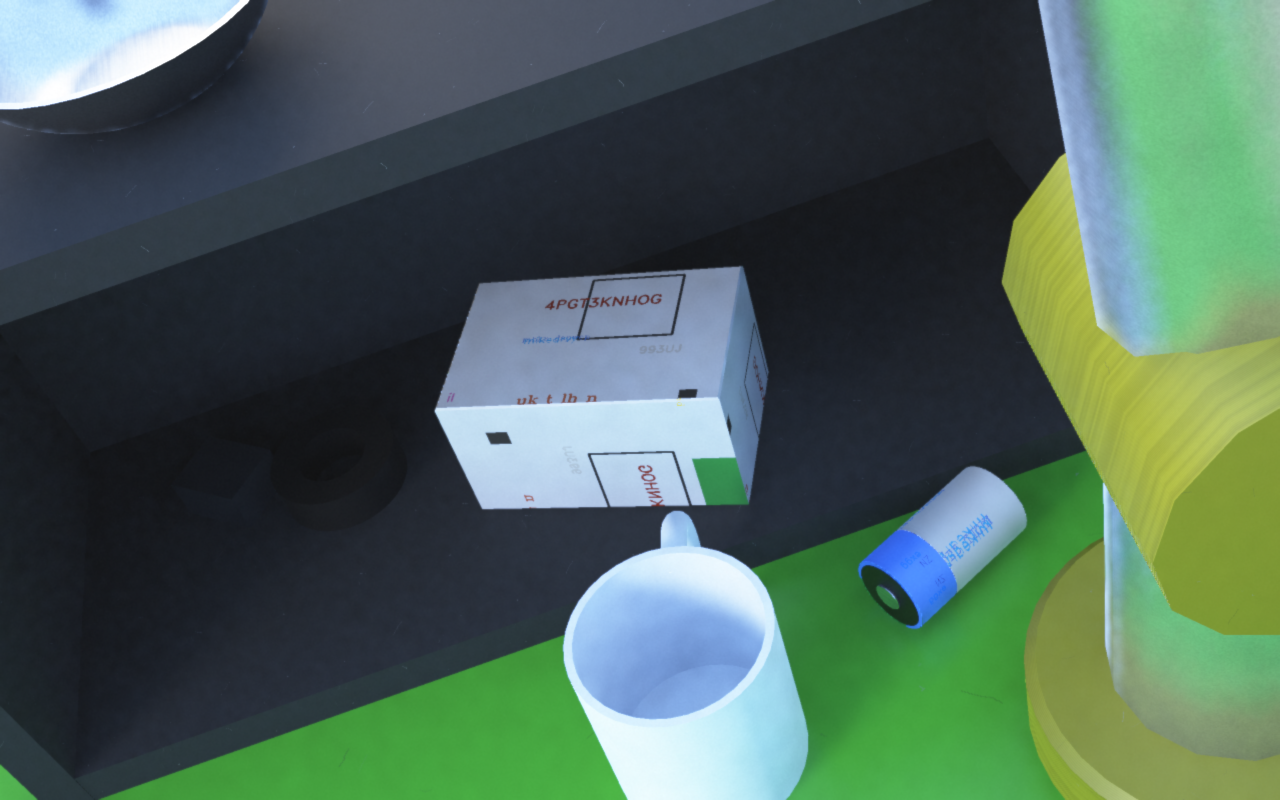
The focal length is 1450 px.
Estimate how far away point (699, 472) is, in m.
0.593
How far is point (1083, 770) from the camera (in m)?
0.474
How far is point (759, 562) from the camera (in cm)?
60.2
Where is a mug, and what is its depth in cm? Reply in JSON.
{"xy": [682, 663], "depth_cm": 56.8}
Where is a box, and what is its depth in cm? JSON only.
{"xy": [608, 391], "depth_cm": 57.5}
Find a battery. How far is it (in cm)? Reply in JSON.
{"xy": [942, 546], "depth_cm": 55.1}
